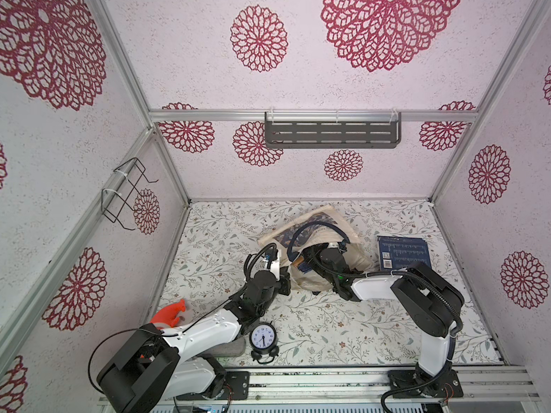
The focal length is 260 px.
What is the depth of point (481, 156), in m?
0.97
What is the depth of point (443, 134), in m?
1.03
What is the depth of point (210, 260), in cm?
102.9
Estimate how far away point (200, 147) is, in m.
1.06
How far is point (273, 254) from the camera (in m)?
0.72
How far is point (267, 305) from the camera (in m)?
0.69
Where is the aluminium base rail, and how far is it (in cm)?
(483, 383), 77.0 cm
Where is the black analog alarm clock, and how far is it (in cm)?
(263, 336), 81.6 cm
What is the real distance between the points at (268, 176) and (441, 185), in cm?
78.7
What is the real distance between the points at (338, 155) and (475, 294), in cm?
75.9
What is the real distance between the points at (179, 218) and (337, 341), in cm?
88.8
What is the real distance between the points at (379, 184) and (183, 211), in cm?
94.2
